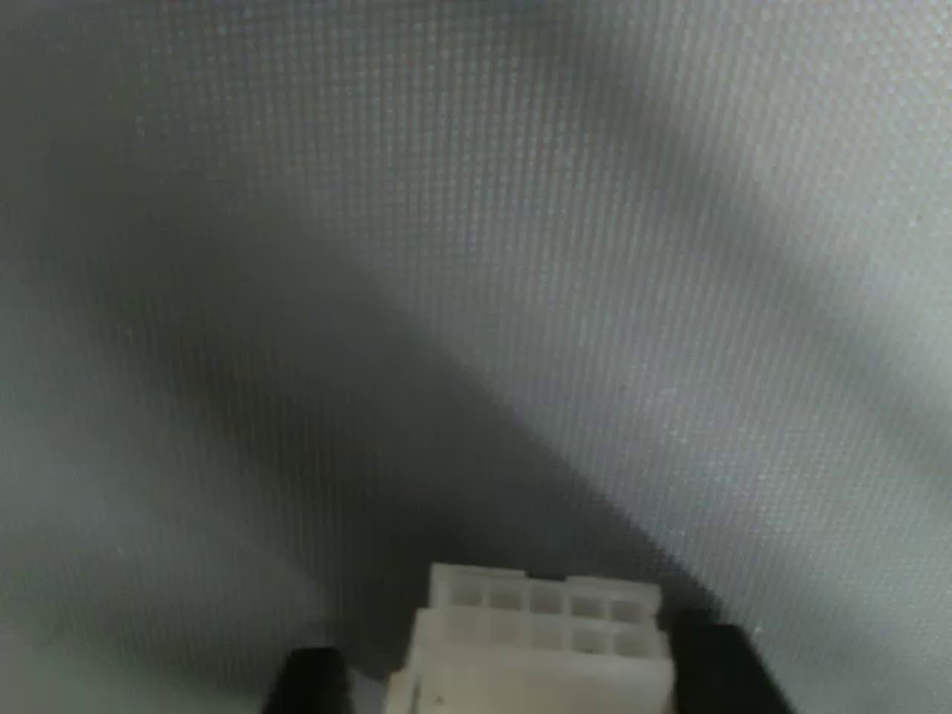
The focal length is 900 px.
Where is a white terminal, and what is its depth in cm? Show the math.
Location: (507, 643)
Edge pixels: (412, 639), (667, 639)
Span in pixels = 667 − 412 = 255 px
True span ≈ 2.6 cm
Distance = focal length × true span / span in pixels = 900 × 2.6 / 255 = 9.2 cm
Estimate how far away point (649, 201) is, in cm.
7.7
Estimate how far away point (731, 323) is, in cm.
8.3
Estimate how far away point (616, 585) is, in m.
0.101
